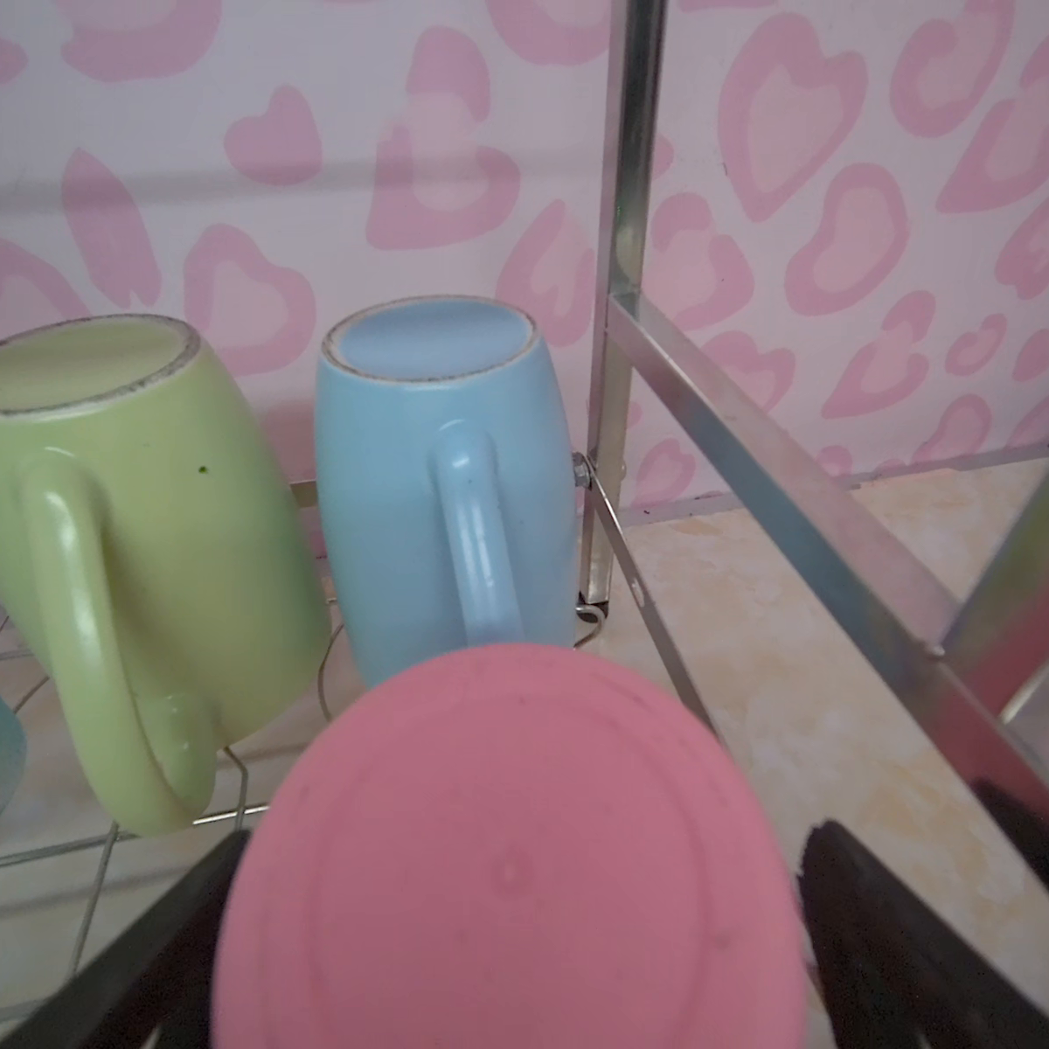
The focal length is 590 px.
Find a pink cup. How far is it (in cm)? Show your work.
Location: (512, 864)
Endpoints: (247, 846), (777, 846)
Span in the image = 777 − 247 = 530 px
Actual span ≈ 5.6 cm
Distance from the camera = focal length × actual span / span in the image = 590 × 5.6 / 530 = 6.2 cm
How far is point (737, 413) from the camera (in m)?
0.134
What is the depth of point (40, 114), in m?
0.217
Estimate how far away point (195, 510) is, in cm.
14.6
